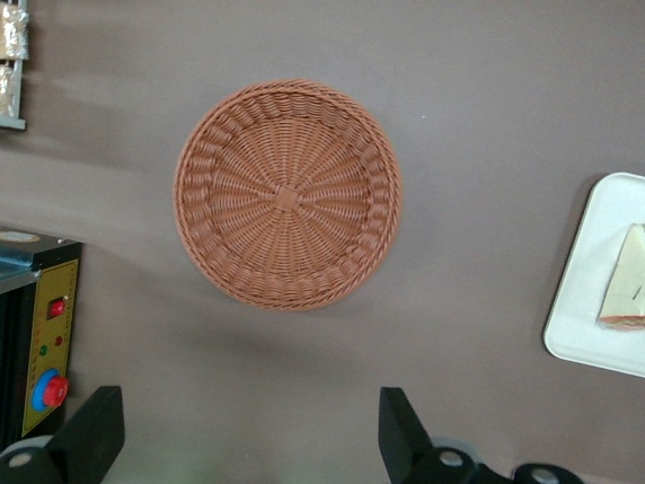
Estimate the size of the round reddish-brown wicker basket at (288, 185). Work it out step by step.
True size ≈ 28.9 cm
Edge pixels: (287, 80), (287, 309)
Size in pixels = 309 - 80 = 229 px
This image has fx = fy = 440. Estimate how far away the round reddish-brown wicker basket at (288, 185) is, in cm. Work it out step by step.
Depth = focal length * true size / size in pixels = 440 * 28.9 / 229 = 55.5 cm
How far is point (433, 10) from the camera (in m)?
0.565
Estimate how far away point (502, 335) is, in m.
0.625
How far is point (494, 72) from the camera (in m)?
0.572
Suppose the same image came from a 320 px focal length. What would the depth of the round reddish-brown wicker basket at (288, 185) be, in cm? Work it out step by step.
Depth = focal length * true size / size in pixels = 320 * 28.9 / 229 = 40.4 cm
